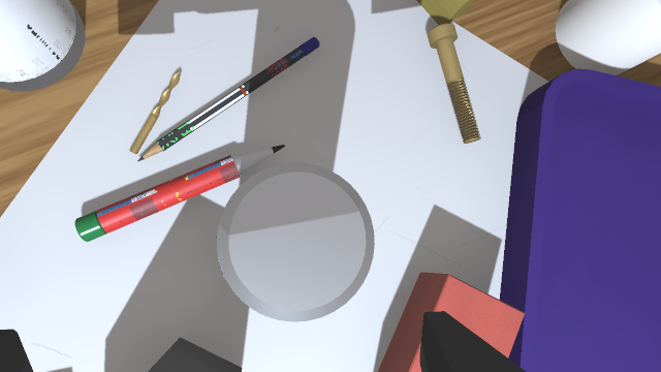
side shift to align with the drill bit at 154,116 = 0.071 m left
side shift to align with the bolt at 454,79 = 0.116 m right
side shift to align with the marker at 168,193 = 0.059 m left
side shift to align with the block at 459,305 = 0.099 m right
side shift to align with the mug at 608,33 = 0.212 m right
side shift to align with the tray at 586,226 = 0.206 m right
